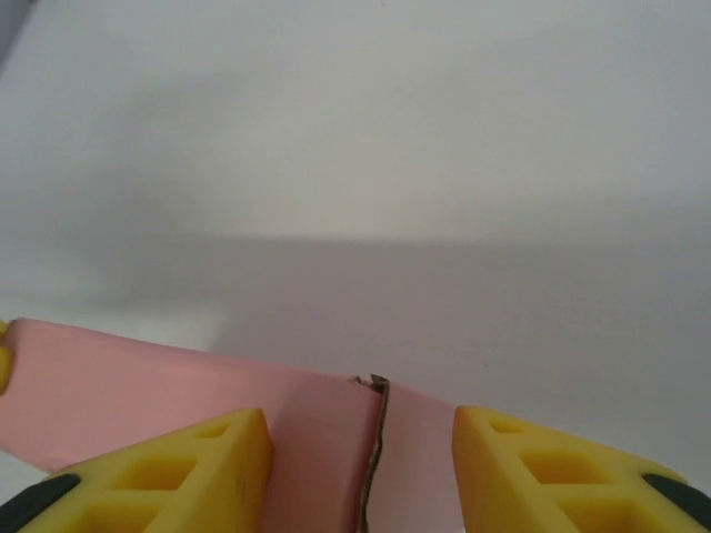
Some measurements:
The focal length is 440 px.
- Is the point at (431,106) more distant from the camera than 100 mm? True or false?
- true
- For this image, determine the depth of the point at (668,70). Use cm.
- It's 18.0 cm away.
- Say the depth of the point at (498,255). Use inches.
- Depth: 7.3 in.
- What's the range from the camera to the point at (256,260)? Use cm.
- 24.6 cm.
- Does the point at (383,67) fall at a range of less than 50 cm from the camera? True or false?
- true
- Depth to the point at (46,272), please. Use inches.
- It's about 13.3 in away.
